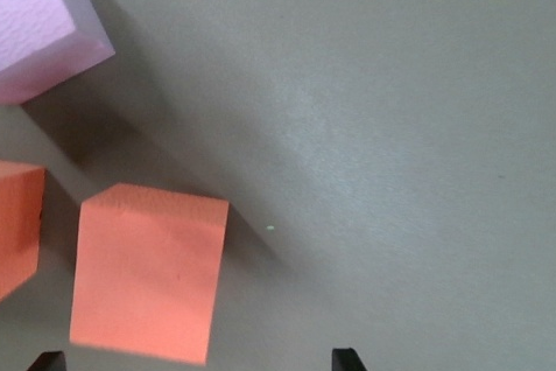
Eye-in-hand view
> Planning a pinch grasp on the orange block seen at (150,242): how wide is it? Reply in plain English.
The real-world width of the orange block seen at (150,242) is close to 59 millimeters.
